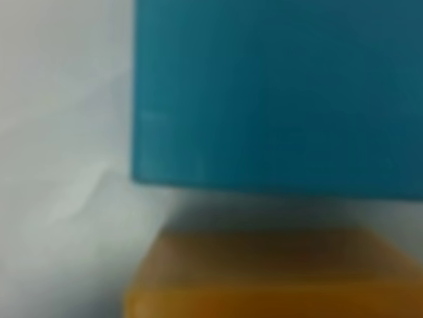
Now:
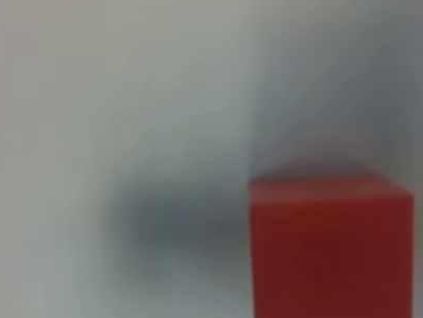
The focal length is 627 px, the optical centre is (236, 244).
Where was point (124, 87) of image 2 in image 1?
out of view
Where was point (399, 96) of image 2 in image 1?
out of view
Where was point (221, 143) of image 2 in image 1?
out of view
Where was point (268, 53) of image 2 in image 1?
out of view
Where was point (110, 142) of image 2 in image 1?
out of view
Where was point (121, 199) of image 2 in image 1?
out of view
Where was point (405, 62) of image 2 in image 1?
out of view
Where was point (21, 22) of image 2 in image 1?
out of view
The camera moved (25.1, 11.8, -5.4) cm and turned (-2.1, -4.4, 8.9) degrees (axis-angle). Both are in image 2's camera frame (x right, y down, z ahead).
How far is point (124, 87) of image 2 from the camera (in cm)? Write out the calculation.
Match in image 1: out of view, so can't triangulate
Depth ≈ 19.5 cm
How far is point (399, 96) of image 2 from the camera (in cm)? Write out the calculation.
Match in image 1: out of view, so can't triangulate
Depth ≈ 19.4 cm
